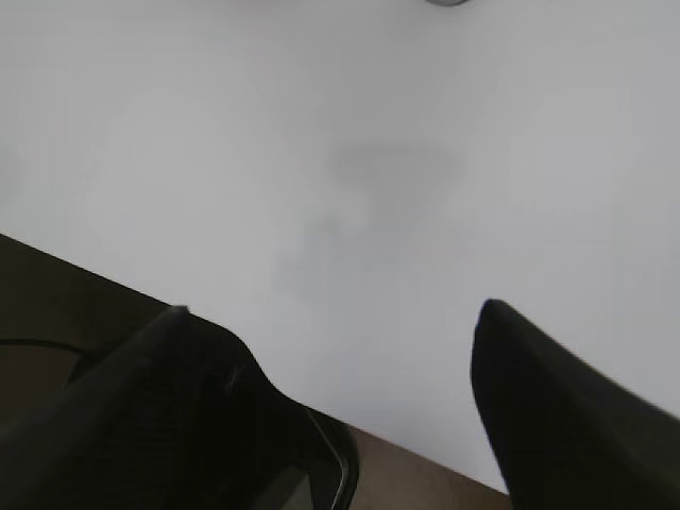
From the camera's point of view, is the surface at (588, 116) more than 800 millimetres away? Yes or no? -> no
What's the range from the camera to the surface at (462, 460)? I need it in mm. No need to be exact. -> It's roughly 316 millimetres from the lens.
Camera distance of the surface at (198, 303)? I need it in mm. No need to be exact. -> It's roughly 349 millimetres from the lens.
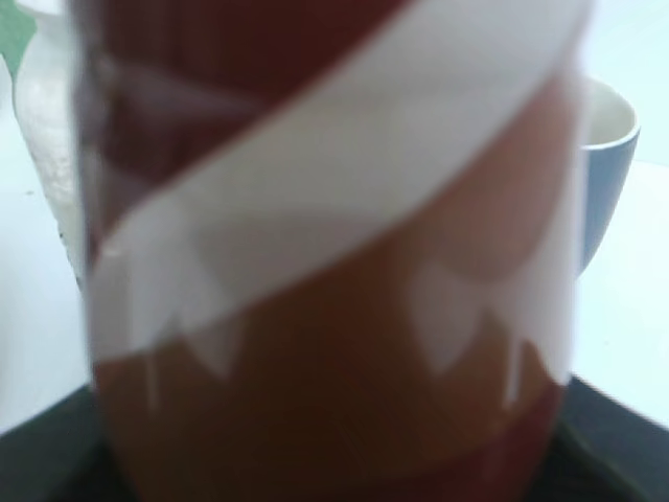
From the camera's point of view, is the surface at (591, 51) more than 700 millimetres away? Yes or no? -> no
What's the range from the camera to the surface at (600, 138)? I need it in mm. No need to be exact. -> It's roughly 208 millimetres from the lens.
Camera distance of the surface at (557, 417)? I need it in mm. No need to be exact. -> It's roughly 72 millimetres from the lens.
